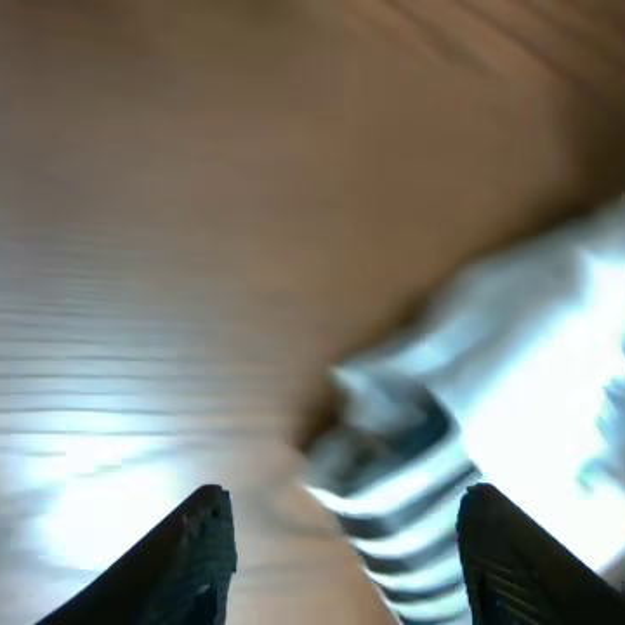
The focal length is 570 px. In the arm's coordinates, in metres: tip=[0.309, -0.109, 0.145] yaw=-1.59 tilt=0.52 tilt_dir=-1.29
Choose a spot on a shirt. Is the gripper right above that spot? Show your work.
Shirt: at (535, 382)
Spot straight below the gripper: (157, 291)
Offset right in the image: about 0.165 m
Offset up in the image: about -0.055 m
Image right, in the arm's axes = (cos(yaw), sin(yaw)) = (cos(-1.59), sin(-1.59)) = (-0.019, -1.000)
Image up, in the arm's axes = (-sin(yaw), cos(yaw)) = (1.000, -0.019)
Move = offset right * image right + offset up * image up = 0.165 * (-0.019, -1.000) + (-0.055) * (1.000, -0.019) = (-0.058, -0.164) m
New position = tip + move = (0.309, -0.109) + (-0.058, -0.164) = (0.251, -0.273) m
Length of the move = sqrt((-0.058)^2 + (-0.164)^2) = 0.174 m
Lined up (within 0.02 m)? 0.174 >= 0.02, so no
